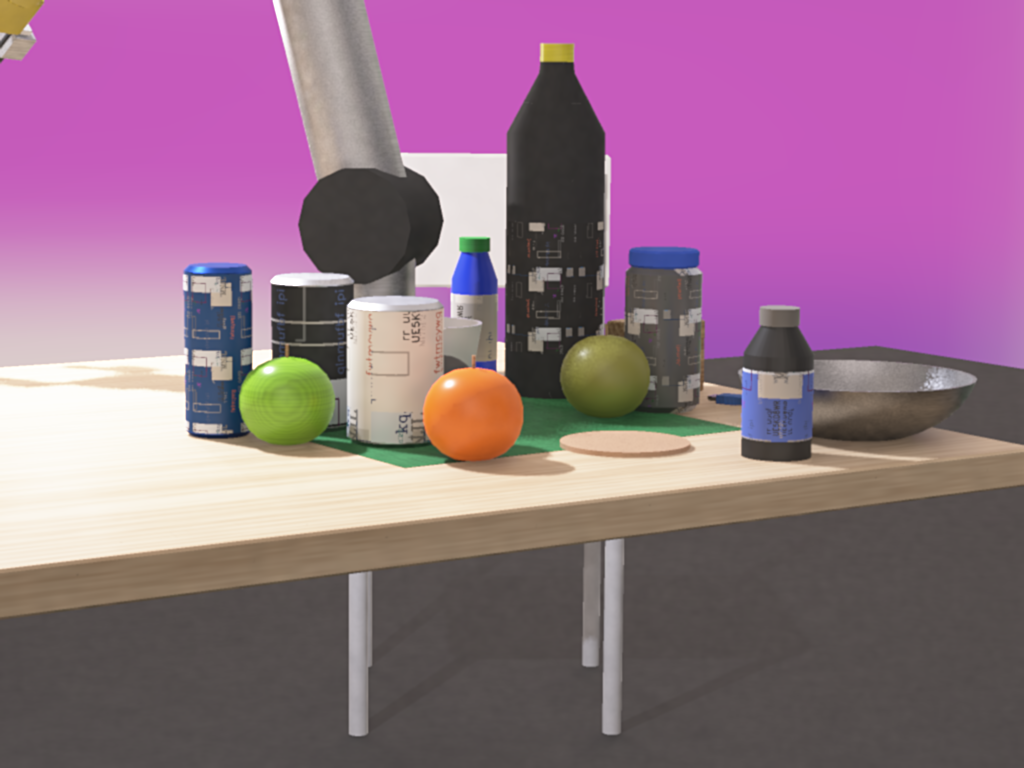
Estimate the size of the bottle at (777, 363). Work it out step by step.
True span ≈ 11.5 cm
Endpoints: (776, 461), (779, 306)
Span in the image = √((779 − 776)² + (461 − 306)²) = 155 px
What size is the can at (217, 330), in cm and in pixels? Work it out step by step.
True span ≈ 13.6 cm
Endpoints: (217, 263), (219, 438)
Span in the image = √((219 − 217)² + (438 − 263)²) = 175 px
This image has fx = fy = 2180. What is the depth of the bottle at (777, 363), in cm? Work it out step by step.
Distance = focal length × true span ÷ span in the image = 2180 × 11.5 ÷ 155 = 161.7 cm
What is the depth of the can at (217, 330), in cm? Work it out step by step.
Distance = focal length × true span ÷ span in the image = 2180 × 13.6 ÷ 175 = 169.4 cm
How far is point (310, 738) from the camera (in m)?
3.225
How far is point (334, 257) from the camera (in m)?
1.896
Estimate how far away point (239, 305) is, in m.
1.684
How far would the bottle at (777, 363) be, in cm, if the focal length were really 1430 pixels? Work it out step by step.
Distance = focal length × true span ÷ span in the image = 1430 × 11.5 ÷ 155 = 106.1 cm
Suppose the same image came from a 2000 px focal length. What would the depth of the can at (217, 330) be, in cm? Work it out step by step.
Distance = focal length × true span ÷ span in the image = 2000 × 13.6 ÷ 175 = 155.4 cm
